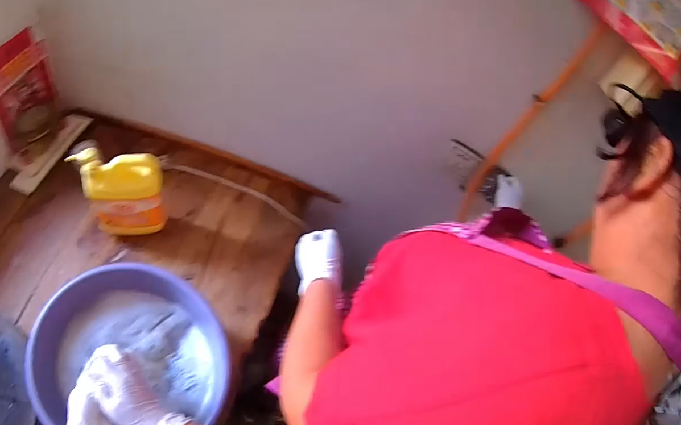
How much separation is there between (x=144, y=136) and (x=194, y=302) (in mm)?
566

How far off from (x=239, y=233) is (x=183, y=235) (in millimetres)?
128

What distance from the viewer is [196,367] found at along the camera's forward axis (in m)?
0.55

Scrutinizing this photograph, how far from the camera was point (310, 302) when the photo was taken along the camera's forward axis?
451 mm

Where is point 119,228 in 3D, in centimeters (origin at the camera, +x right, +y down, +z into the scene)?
(-46.5, 2.3, 64.0)

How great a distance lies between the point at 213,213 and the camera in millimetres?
780

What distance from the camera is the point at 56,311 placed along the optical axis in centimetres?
42.3

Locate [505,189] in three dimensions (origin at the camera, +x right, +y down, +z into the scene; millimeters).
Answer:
(364, -59, 706)

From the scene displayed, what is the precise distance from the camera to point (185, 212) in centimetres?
76.3

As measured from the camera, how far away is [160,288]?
0.56 metres

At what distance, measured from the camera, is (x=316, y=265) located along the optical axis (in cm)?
51.3

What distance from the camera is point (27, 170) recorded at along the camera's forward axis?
66.1 centimetres

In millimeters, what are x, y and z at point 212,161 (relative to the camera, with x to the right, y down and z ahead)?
(-328, -140, 872)

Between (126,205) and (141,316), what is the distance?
0.22 metres

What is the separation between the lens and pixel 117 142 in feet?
2.67
